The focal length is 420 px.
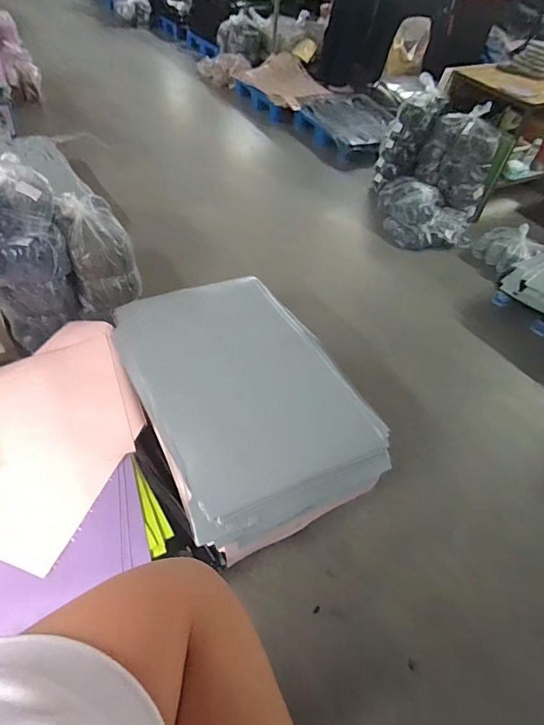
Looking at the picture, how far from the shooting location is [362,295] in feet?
7.023

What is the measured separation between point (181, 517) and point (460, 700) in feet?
3.326

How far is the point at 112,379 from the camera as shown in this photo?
141.0cm

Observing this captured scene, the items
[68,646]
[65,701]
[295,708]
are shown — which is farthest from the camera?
[295,708]

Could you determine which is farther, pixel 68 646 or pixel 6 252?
pixel 6 252

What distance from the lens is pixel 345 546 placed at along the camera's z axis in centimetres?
139.2

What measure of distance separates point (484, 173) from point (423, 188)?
311 mm

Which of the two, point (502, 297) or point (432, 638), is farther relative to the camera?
point (502, 297)

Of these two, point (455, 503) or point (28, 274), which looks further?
point (455, 503)

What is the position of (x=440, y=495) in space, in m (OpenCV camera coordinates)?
(0.653, 0.527, 1.641)

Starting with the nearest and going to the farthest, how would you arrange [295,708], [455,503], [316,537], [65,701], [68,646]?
[65,701], [68,646], [295,708], [316,537], [455,503]

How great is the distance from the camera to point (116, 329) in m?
1.528

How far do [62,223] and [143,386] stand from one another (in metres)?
0.693

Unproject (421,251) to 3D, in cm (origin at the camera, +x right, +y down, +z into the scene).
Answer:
(89.9, -65.3, 272.9)

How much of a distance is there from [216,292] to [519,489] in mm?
1311

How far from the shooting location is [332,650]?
1.188m

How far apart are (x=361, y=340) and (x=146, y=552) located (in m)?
1.393

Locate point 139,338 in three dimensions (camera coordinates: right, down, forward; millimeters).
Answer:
(-469, -76, 1466)

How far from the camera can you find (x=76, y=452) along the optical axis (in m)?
1.229

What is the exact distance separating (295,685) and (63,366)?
1.268 meters

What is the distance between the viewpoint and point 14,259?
140.8 centimetres

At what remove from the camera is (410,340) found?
193.6 cm

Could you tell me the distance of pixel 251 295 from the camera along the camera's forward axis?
1551 mm
